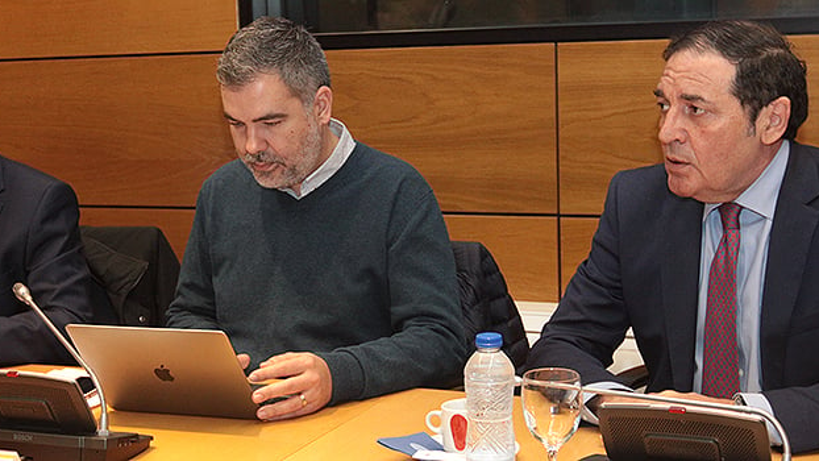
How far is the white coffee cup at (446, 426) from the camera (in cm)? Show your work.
Edge pixels: (453, 398), (453, 452)
True span parallel to the image plane ≈ 8.6 cm
Span in the image = 452 - 398 = 54 px
Focal length ≈ 1160 px
Distance = focal length · true span / span in the image = 1160 · 8.6 / 54 = 184.7 cm
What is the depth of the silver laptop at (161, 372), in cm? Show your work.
Edge pixels: (66, 327), (256, 417)
True span parallel to the image plane ≈ 37.9 cm
Span in the image = √((256 - 66)² + (417 - 327)²) = 210 px
Distance = focal length · true span / span in the image = 1160 · 37.9 / 210 = 209.4 cm
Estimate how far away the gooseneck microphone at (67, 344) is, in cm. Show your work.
Edge pixels: (20, 282), (109, 433)
True span parallel to the image plane ≈ 30.0 cm
Span in the image = √((109 - 20)² + (433 - 282)²) = 175 px
Distance = focal length · true span / span in the image = 1160 · 30.0 / 175 = 198.9 cm
